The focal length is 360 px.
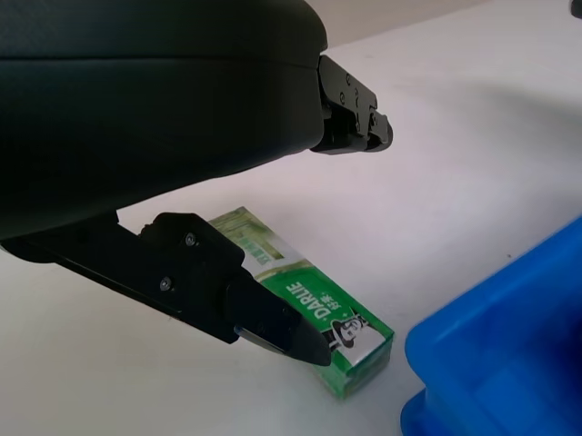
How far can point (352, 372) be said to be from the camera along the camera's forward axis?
0.493ft

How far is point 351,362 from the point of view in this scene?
15.0cm
